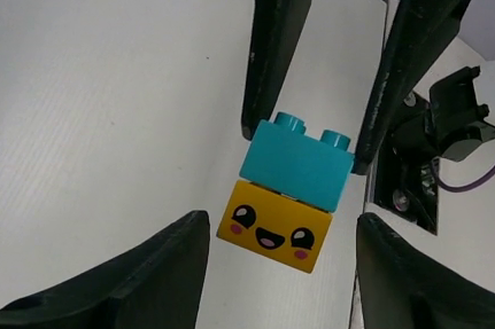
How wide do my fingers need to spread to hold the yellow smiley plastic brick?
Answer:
1.9cm
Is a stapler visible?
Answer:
no
